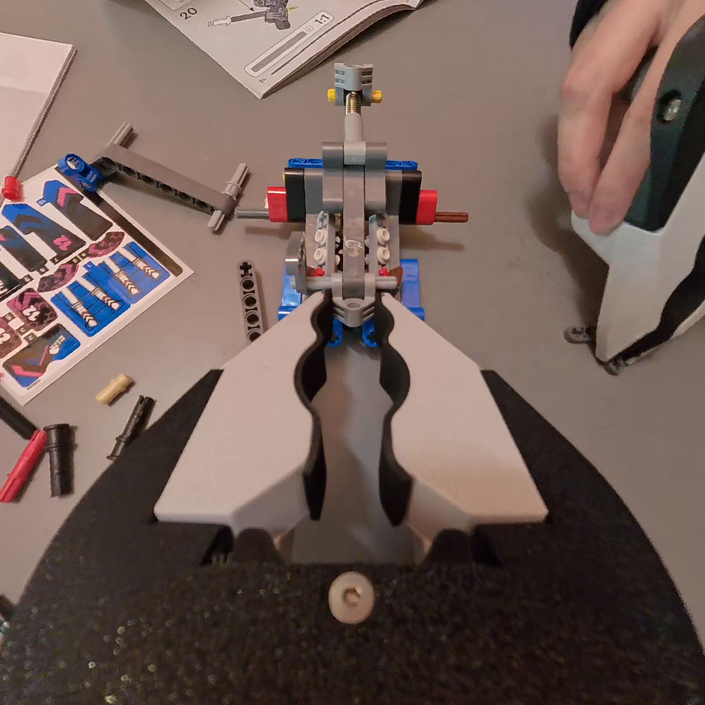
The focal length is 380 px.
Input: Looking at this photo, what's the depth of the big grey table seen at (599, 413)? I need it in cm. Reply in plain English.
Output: From the viewpoint of this photo, the big grey table seen at (599, 413) is 17cm away.
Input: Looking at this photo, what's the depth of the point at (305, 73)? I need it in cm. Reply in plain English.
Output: From the viewpoint of this photo, the point at (305, 73) is 21cm away.
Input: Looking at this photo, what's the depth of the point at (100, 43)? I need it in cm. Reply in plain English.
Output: From the viewpoint of this photo, the point at (100, 43) is 20cm away.
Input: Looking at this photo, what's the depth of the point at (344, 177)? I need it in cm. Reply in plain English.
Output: From the viewpoint of this photo, the point at (344, 177) is 14cm away.
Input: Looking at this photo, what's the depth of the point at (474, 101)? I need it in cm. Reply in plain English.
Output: From the viewpoint of this photo, the point at (474, 101) is 22cm away.
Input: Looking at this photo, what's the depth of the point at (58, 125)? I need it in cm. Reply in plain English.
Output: From the viewpoint of this photo, the point at (58, 125) is 18cm away.
